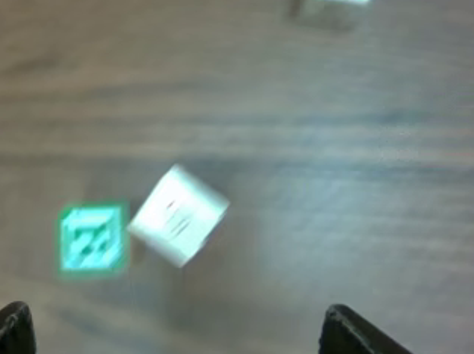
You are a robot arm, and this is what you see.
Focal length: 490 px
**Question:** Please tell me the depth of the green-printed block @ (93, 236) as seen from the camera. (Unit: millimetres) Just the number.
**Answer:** 217

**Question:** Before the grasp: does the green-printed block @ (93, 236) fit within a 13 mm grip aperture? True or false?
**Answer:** False.

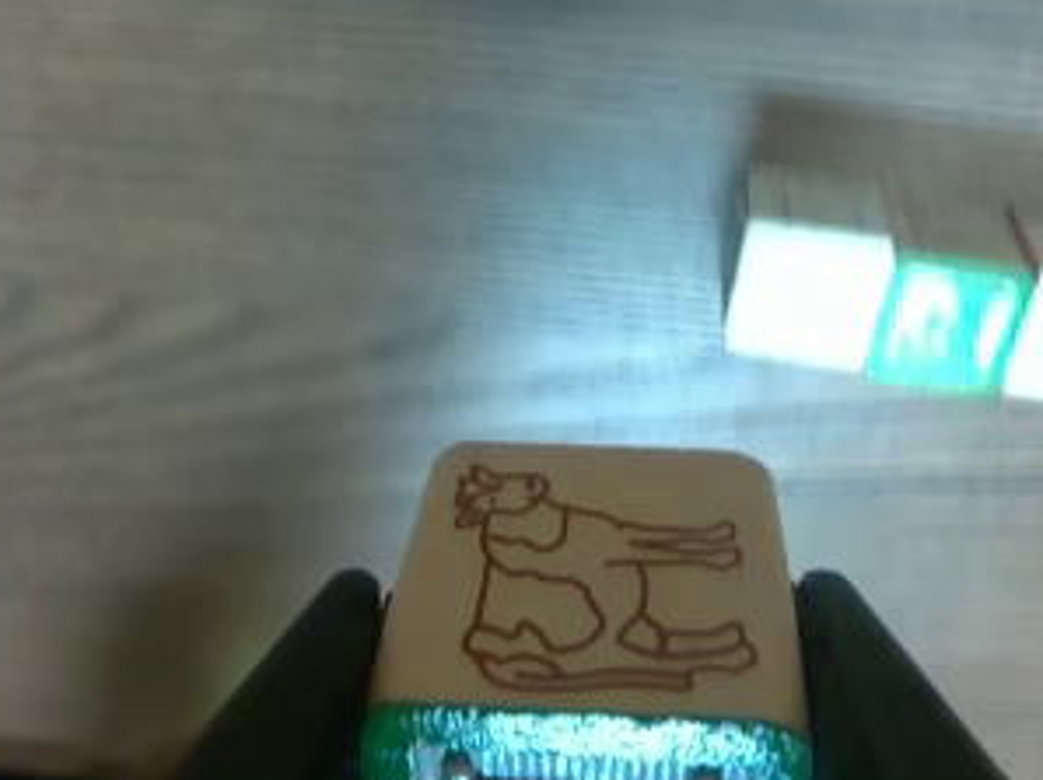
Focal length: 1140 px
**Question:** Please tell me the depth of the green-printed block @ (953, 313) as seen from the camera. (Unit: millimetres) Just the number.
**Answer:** 236

